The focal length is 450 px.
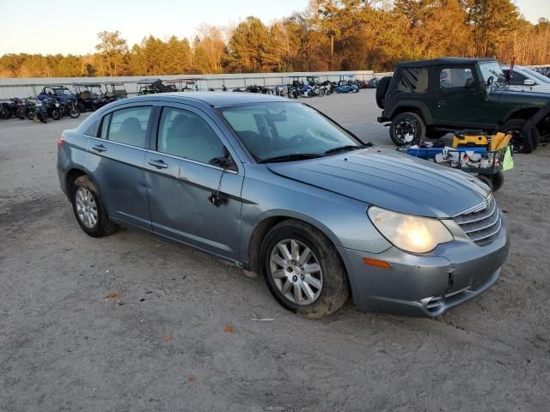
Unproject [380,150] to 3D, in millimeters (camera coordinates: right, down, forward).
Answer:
(995, -524, 4297)

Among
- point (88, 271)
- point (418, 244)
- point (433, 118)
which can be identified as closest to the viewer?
point (418, 244)

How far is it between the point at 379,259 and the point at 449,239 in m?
0.49

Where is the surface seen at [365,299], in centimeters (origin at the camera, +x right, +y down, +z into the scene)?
(60, 62, 303)

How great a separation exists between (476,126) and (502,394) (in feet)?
26.2

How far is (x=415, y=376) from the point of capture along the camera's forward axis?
275 centimetres

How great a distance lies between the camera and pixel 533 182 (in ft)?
24.1

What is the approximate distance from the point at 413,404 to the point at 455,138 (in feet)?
17.1

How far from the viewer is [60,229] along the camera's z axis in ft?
18.6

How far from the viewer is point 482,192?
3539 mm

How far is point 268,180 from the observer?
338 cm

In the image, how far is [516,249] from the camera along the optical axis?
4.58 meters

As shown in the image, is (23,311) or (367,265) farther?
(23,311)

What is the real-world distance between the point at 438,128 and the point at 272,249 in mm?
7873

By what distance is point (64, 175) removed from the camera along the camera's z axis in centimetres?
530

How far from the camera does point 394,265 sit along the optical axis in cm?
286

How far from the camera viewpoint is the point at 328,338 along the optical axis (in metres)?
3.16

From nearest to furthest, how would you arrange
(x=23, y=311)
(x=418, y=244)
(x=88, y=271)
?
1. (x=418, y=244)
2. (x=23, y=311)
3. (x=88, y=271)

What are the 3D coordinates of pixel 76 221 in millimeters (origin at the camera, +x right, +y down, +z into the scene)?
(-2624, 198, 5996)

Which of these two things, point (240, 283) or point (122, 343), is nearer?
point (122, 343)

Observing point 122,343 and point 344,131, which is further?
point 344,131

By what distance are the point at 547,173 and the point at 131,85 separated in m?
37.2

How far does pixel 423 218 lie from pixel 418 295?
50 cm
